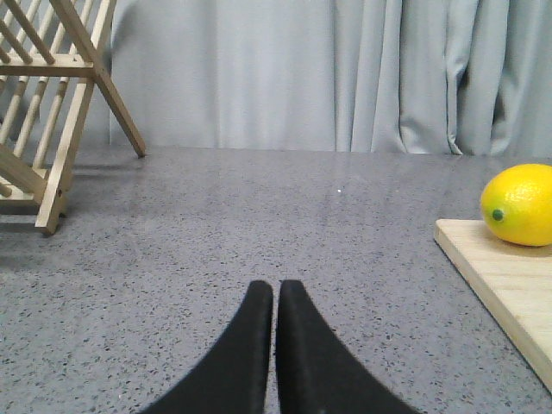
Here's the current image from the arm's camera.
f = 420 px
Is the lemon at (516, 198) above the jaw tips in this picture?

Yes.

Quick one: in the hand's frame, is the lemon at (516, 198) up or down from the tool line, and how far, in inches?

1.8 inches down.

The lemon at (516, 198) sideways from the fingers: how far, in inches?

7.1 inches to the right.

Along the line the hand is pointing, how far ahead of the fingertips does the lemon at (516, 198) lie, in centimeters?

About 19.5 centimeters.

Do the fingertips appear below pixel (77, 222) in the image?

Yes.

